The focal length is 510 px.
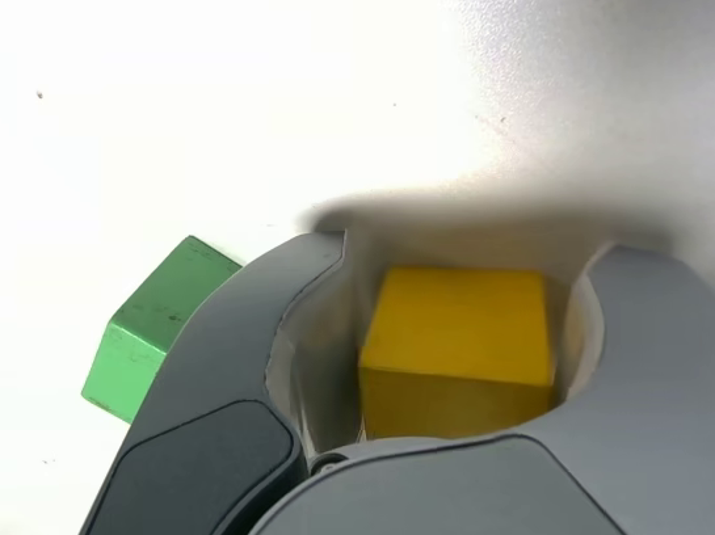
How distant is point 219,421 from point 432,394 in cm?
5.1

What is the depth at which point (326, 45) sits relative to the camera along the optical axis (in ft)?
0.368

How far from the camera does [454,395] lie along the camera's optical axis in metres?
0.107

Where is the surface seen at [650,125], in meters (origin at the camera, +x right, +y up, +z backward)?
(0.061, 0.029, -0.107)

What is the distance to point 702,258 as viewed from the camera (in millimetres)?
121

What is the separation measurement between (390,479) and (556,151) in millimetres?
86

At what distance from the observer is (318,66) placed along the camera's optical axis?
0.115 meters

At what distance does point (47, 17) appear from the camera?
0.122m

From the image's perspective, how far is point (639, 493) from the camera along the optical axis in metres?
0.054

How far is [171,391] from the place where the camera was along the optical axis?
0.078 metres

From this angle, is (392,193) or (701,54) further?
(392,193)

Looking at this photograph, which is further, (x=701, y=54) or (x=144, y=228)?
(x=144, y=228)

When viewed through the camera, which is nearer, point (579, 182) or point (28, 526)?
point (579, 182)

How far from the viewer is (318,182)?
132 millimetres

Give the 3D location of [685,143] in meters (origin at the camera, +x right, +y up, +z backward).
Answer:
(0.069, 0.026, -0.108)

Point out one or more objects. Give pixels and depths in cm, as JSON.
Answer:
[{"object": "green cube", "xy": [150, 335], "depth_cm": 12.5}, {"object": "yellow cube", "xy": [459, 344], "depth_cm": 11.1}]

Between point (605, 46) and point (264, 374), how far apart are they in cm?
8.9

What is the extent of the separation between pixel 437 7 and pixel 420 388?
78mm
